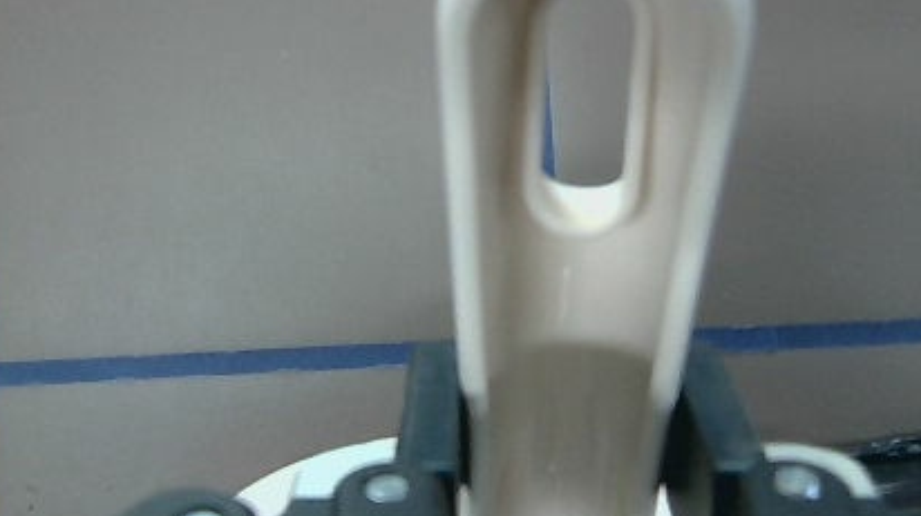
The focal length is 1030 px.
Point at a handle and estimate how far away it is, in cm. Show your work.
Location: (575, 275)
Opposite edges: (449, 214), (707, 240)
Span in pixels = sqrt((707 - 449)^2 + (240 - 214)^2) = 259 px
True span ≈ 3.2 cm
Depth = focal length * true span / span in pixels = 1030 * 3.2 / 259 = 12.7 cm
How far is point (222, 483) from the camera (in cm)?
40.1
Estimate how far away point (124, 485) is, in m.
0.402
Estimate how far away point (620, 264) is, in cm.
13.5
